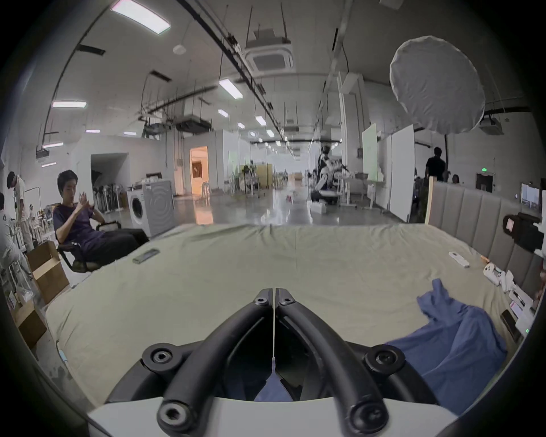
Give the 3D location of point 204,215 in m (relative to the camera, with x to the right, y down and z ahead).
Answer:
(-1.605, -0.080, 3.573)

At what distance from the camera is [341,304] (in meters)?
0.37

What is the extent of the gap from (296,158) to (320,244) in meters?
6.77

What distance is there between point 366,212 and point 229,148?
20.542 ft

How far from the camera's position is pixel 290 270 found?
55.7 centimetres

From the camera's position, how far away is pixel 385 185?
3191 mm

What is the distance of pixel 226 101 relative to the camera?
5.77 m

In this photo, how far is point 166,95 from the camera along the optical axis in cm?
432.7

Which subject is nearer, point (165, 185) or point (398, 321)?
point (398, 321)

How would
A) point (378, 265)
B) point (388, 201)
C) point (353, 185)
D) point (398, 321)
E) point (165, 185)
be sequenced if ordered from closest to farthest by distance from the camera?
1. point (398, 321)
2. point (378, 265)
3. point (165, 185)
4. point (388, 201)
5. point (353, 185)

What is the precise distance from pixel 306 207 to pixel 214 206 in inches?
98.92

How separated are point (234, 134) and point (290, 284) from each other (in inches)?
318.35

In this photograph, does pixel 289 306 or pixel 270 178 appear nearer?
pixel 289 306

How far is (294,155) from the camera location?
6.83 metres

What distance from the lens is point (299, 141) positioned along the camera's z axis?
6588mm

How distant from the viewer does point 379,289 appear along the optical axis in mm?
404

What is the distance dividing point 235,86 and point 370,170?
14.092ft

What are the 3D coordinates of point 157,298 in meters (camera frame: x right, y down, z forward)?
(-0.354, 0.244, 0.376)

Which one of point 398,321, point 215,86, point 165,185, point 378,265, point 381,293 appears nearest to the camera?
point 398,321

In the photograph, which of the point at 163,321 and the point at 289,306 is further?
the point at 163,321

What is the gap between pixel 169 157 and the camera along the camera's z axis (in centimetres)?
613.3

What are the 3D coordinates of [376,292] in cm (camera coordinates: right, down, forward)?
(31.3, 22.2, 39.4)

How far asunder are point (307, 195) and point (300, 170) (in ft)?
7.26
